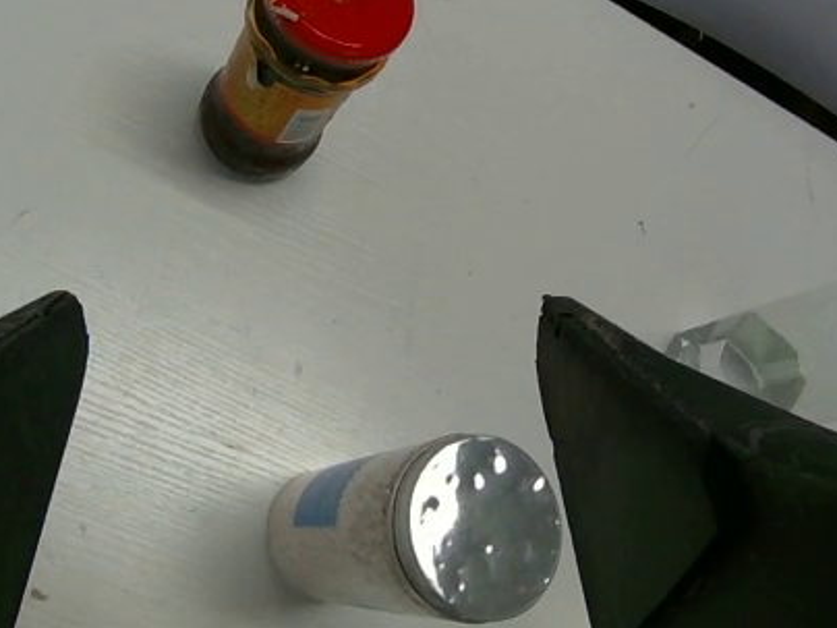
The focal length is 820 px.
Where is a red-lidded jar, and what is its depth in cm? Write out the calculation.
Location: (332, 7)
Endpoints: (245, 26), (362, 84)
Size in pixels = √((362 − 245)² + (84 − 26)²) = 131 px
Actual size ≈ 5.5 cm
Distance = focal length × actual size / size in pixels = 820 × 5.5 / 131 = 34.4 cm
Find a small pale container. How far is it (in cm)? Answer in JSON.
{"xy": [438, 529], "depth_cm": 25.2}
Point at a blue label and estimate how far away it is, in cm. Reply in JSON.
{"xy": [318, 504], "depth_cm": 32.6}
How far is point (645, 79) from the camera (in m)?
0.582
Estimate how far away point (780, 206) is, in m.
0.589
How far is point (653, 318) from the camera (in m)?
0.508
